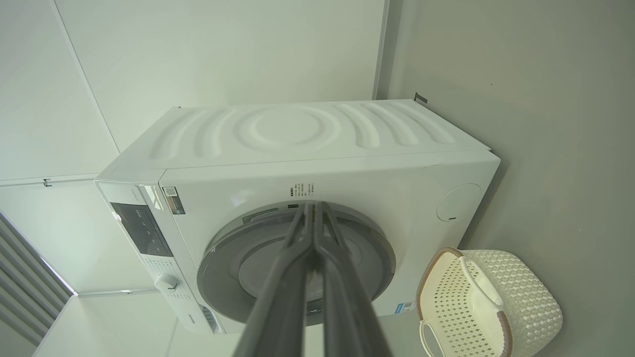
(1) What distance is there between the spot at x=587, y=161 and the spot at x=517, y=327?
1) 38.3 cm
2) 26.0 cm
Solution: 2
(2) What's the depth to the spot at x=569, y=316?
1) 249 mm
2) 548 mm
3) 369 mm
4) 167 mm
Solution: 3
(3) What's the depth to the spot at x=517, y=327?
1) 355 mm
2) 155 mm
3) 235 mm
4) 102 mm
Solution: 1
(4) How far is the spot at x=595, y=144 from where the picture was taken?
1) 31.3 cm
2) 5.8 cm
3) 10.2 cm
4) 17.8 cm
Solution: 1
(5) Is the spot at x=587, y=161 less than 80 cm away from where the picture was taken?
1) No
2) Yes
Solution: 2
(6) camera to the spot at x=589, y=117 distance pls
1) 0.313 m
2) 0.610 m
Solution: 1
